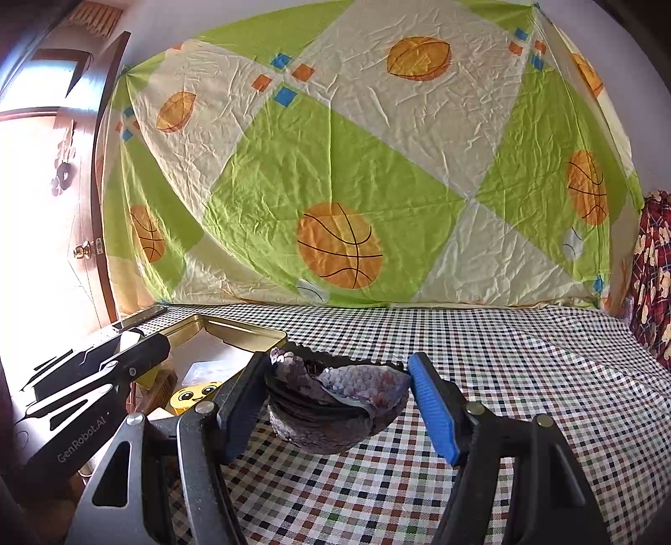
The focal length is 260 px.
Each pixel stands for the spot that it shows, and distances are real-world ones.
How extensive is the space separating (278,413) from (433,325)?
358 millimetres

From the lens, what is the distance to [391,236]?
43.2cm

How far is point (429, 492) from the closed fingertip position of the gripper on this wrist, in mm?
130

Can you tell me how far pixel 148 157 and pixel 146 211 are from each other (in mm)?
152

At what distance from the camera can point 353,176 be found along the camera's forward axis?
414 millimetres

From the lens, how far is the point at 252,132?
1.370 feet

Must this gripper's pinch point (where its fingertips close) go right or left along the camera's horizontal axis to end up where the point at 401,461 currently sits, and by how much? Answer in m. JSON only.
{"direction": "right", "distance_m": 0.050}

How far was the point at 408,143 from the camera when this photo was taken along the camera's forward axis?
38.1cm

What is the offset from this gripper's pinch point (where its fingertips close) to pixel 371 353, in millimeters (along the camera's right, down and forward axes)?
(45, 53, 219)

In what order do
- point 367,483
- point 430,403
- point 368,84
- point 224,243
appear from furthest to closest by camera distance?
point 224,243 > point 368,84 > point 367,483 > point 430,403

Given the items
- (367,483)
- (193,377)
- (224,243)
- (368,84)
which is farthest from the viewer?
(224,243)

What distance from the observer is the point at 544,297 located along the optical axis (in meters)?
0.393

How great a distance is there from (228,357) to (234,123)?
1.465 ft

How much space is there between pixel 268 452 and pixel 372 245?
0.357 meters

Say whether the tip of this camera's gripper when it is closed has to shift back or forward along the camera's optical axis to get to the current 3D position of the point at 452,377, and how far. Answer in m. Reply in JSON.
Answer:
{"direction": "forward", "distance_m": 0.141}

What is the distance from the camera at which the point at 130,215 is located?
0.512 meters

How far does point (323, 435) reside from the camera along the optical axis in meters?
0.096

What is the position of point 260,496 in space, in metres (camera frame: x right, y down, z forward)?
(-0.058, 0.156, 0.140)

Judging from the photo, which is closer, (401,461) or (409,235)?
(401,461)

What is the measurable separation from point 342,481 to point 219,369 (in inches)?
7.67

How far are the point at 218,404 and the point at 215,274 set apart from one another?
534 mm

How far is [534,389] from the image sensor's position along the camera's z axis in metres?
0.216

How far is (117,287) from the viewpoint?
581 mm

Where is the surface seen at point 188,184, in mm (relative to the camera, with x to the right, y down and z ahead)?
(-335, -233, 472)

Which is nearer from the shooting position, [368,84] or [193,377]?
[193,377]

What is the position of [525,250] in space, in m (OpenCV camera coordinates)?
(0.349, -0.071, 0.385)

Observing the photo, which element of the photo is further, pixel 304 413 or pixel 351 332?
pixel 351 332
